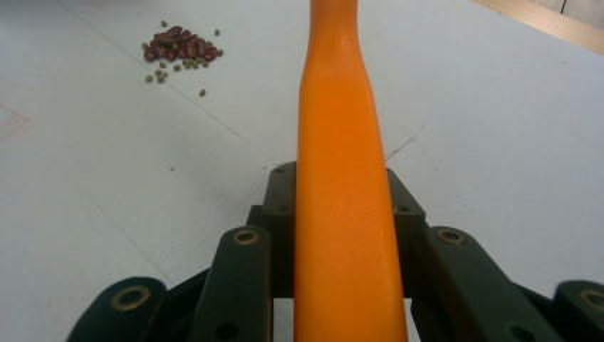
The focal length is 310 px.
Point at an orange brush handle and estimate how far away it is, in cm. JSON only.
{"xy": [349, 288], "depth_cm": 6.5}
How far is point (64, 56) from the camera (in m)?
0.244
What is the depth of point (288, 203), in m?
0.086
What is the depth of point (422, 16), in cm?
31.3
